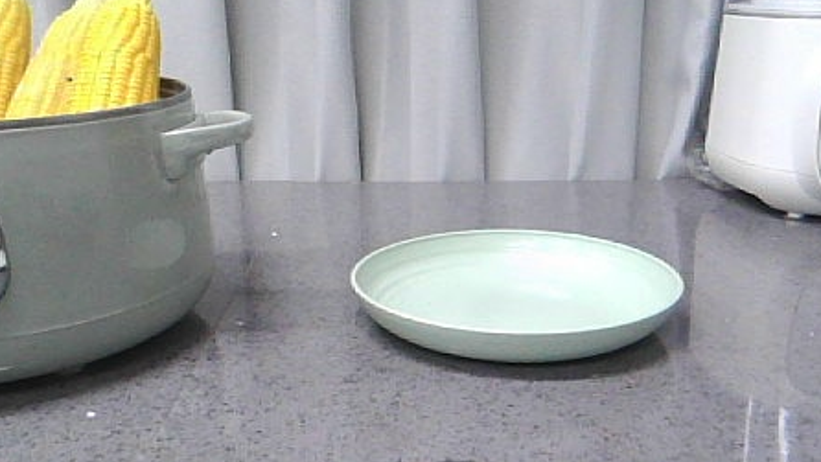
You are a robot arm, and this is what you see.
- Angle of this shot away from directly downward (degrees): 74
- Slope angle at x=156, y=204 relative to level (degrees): 88
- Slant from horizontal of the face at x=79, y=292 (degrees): 87
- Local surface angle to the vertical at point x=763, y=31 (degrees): 7
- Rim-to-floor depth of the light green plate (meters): 0.024
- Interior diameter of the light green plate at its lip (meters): 0.187
